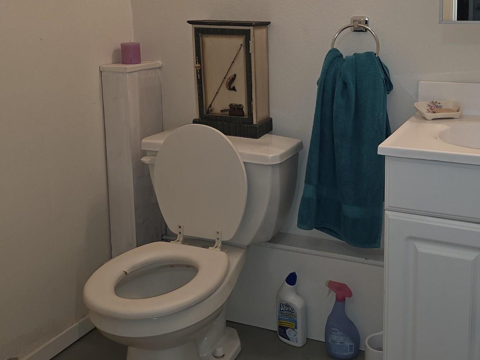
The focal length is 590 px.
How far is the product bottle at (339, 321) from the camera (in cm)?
193.1
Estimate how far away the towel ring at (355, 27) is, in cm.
185.8
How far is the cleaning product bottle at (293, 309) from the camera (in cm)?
200.6
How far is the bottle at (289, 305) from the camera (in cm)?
200.6
